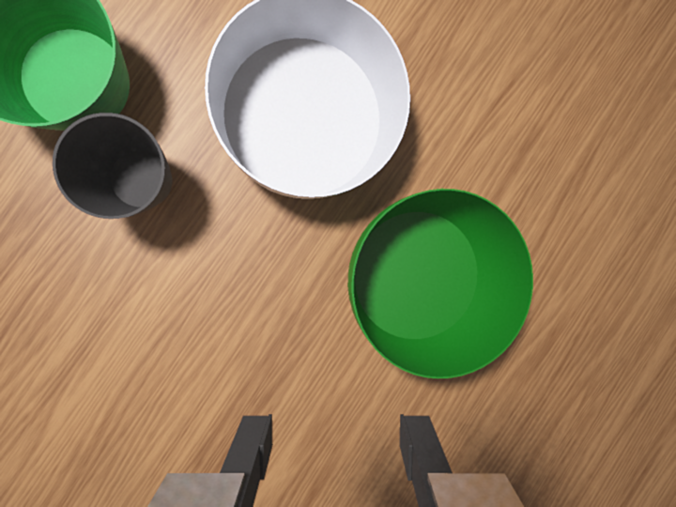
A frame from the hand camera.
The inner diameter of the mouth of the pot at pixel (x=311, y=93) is 128 millimeters.
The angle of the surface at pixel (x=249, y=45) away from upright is 7 degrees.
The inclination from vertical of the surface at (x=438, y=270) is 90 degrees.
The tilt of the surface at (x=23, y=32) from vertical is 10 degrees.
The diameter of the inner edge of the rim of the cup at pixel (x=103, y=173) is 58 millimeters.
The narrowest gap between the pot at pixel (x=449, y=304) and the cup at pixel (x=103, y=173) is 128 millimeters.
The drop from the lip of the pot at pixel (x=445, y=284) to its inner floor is 59 millimeters.
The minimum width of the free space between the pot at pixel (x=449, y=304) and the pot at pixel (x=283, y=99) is 24 millimeters.
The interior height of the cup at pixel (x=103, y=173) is 64 millimeters.
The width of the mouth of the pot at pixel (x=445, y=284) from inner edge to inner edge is 129 millimeters.
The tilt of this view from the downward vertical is 9 degrees.
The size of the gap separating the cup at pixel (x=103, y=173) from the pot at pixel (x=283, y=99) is 34 millimeters.
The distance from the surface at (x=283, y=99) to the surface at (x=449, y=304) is 211 millimeters.
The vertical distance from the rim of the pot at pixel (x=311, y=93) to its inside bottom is 61 millimeters.
